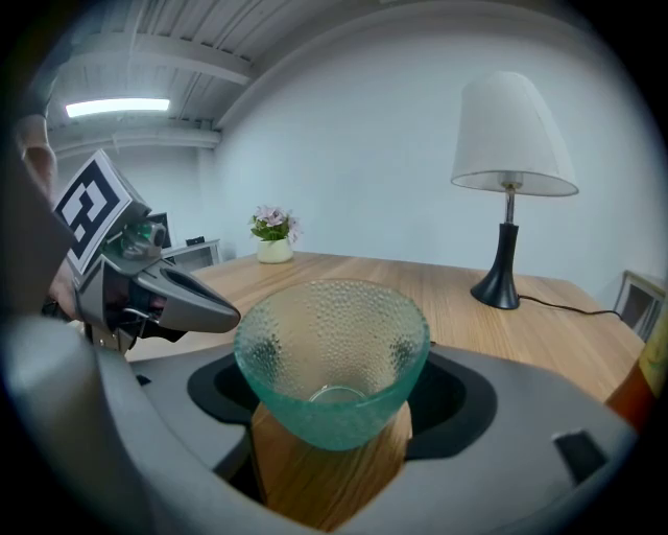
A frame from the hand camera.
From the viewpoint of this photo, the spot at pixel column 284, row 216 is 47 centimetres away.
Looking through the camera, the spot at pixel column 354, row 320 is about 9 centimetres away.
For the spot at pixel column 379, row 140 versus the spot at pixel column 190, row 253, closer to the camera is the spot at pixel column 379, row 140.
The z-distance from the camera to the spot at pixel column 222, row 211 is 209 centimetres.
